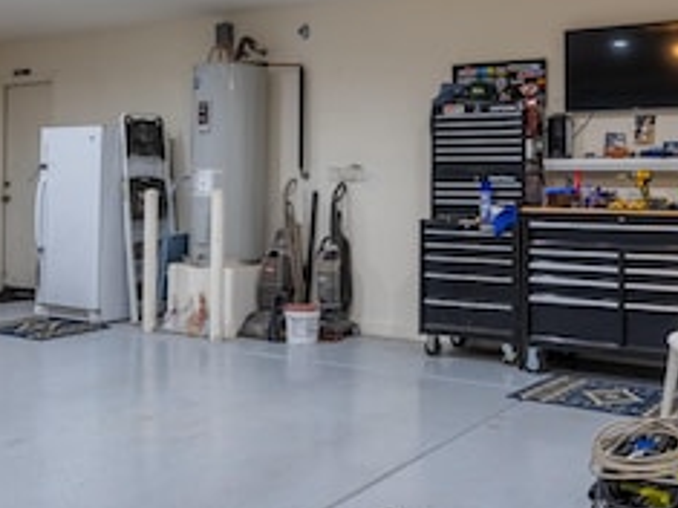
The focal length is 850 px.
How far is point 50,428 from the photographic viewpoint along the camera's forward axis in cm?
406

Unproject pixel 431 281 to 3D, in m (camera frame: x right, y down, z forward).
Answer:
(0.62, 0.16, 5.52)

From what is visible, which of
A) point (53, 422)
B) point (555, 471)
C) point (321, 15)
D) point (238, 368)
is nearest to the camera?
point (555, 471)

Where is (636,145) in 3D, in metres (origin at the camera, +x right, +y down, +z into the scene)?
(1.86, -0.68, 5.11)

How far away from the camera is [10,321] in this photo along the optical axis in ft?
23.2

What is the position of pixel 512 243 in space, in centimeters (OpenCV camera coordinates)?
(108, -7, 514)

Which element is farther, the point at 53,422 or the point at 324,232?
the point at 324,232

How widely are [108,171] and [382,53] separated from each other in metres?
2.42

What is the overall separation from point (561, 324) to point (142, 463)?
2.56m

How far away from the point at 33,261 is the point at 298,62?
3.66m

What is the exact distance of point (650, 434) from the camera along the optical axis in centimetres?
288

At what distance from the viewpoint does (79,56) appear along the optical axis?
7.98m

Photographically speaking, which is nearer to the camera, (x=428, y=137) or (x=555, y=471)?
(x=555, y=471)

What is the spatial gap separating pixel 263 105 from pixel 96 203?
155 centimetres

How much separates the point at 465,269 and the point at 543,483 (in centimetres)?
227

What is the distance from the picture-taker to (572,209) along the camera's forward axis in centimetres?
499

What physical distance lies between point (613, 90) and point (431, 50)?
139cm

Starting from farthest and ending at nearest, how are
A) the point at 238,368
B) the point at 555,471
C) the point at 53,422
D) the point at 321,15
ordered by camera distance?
1. the point at 321,15
2. the point at 238,368
3. the point at 53,422
4. the point at 555,471

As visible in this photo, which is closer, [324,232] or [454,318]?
[454,318]

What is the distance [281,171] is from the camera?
22.1 ft

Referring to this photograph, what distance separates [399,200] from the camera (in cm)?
616

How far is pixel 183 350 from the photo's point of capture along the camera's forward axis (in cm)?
585

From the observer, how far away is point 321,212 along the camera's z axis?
21.7 ft
